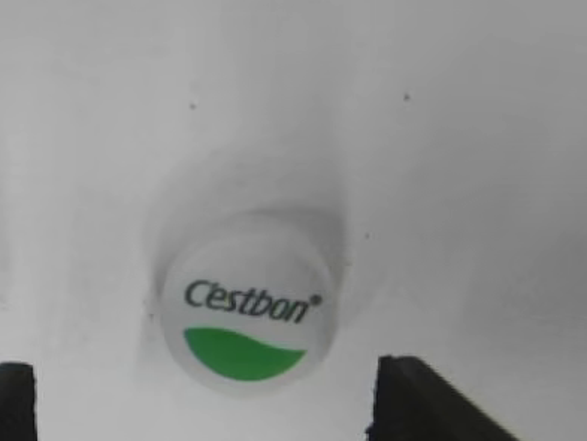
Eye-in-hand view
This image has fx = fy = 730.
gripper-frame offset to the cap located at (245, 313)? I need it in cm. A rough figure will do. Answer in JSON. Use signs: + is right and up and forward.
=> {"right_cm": 1, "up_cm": 2, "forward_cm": 0}
